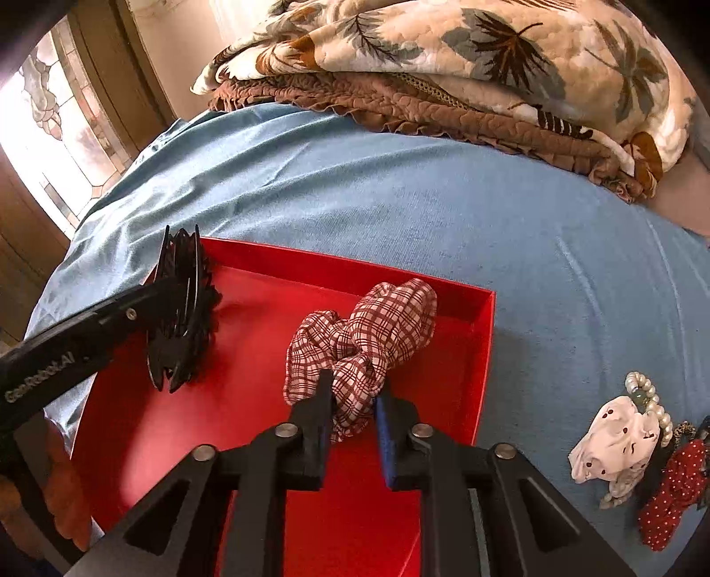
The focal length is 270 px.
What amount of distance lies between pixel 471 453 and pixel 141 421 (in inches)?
8.24

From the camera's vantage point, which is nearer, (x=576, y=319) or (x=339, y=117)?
(x=576, y=319)

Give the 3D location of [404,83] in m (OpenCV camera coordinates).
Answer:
(0.069, -0.285, 0.256)

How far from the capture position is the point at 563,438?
0.368ft

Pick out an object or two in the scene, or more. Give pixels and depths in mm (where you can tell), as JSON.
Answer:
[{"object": "folded leaf-print quilt", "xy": [488, 58]}, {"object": "white dotted scrunchie", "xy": [613, 440]}, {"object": "bed", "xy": [444, 195], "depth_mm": 222}, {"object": "red dotted scrunchie", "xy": [675, 497]}, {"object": "pearl bracelet", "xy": [652, 400]}, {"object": "red plaid scrunchie", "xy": [368, 337], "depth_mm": 118}]

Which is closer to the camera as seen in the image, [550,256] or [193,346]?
[193,346]

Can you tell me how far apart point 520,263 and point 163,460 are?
0.963 ft

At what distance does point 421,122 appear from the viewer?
28.3cm

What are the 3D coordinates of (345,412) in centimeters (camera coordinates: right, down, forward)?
(-0.2, 4.3, 10.4)

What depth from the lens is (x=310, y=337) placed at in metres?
0.135

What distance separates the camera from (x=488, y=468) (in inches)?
2.42

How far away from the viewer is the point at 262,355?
0.532ft

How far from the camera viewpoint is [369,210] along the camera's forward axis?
221 millimetres

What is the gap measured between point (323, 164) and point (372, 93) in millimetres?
147

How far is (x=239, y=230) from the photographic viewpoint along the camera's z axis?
227mm

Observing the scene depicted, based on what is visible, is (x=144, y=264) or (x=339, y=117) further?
(x=339, y=117)

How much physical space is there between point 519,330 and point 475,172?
0.586 feet

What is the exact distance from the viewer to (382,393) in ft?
0.333
